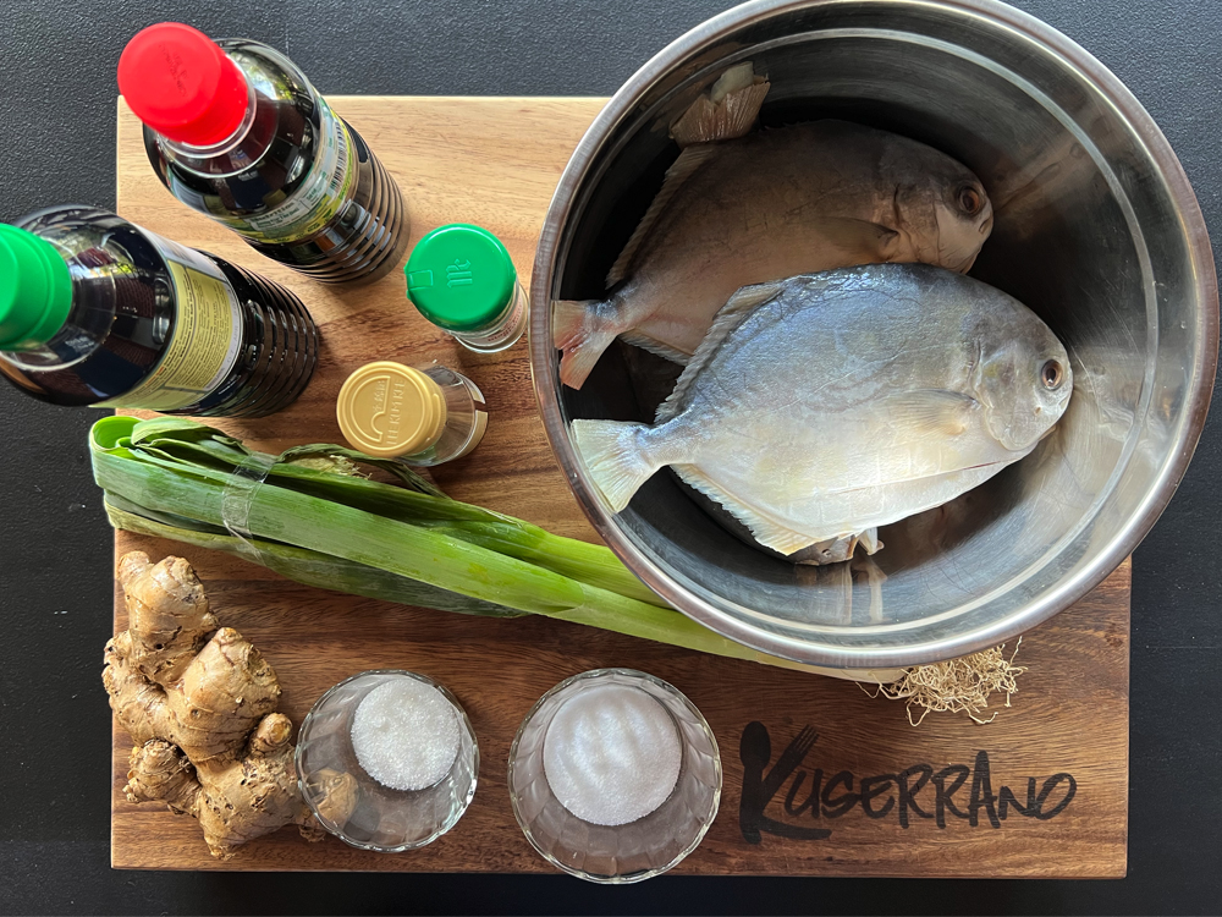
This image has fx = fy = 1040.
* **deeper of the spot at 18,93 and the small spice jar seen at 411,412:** The spot at 18,93.
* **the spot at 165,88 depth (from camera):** 31.7 cm.
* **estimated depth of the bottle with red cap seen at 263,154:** 35.3 cm.
